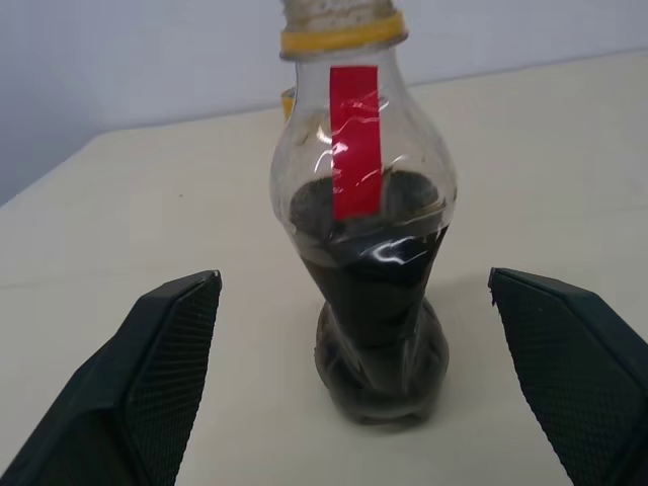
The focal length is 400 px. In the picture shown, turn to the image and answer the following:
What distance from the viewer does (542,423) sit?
8.1 cm

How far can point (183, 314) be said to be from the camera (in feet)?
0.25

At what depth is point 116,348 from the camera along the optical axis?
64 mm

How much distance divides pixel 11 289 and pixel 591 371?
38.9 centimetres

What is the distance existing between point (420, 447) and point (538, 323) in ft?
0.31

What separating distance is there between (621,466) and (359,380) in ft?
0.32

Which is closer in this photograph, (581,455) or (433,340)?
(581,455)

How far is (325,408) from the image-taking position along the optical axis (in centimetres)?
17.5

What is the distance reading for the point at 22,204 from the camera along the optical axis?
18.48 inches

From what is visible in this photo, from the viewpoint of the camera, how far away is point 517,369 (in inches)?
3.57

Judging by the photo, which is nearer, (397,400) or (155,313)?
(155,313)

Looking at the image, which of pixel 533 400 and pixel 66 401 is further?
pixel 533 400

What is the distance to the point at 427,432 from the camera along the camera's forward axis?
157 millimetres

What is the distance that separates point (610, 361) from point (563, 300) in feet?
0.05

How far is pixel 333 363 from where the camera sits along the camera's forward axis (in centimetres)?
15.9

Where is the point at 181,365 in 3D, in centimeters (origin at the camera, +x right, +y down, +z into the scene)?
(-2.7, 2.3, 7.5)

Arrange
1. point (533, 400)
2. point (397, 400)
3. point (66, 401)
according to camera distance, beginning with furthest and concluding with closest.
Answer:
point (397, 400)
point (533, 400)
point (66, 401)

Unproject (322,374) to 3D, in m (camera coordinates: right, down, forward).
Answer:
(-0.001, 0.054, 0.164)

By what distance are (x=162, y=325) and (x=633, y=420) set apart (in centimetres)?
7.7

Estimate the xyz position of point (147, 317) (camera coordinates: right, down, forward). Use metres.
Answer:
(-0.032, 0.013, 0.070)

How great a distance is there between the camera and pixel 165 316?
0.231ft

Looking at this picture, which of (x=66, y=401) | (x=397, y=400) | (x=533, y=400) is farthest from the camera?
(x=397, y=400)

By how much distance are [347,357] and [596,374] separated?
0.10 meters
